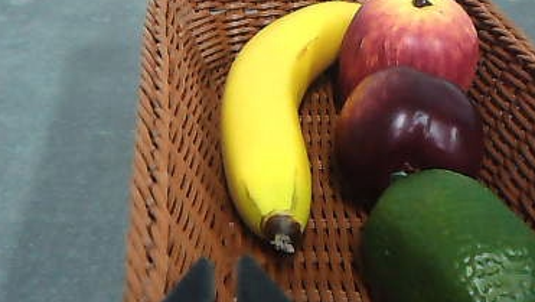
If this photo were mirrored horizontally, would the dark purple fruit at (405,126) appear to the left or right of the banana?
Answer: left
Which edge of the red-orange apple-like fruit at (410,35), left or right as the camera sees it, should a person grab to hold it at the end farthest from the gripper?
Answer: right
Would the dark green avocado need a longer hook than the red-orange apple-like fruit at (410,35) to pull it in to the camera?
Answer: no
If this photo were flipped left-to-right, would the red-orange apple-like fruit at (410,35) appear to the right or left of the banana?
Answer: left
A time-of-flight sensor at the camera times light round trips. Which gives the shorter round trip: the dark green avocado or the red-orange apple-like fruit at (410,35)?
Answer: the dark green avocado
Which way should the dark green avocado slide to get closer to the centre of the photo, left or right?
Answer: left
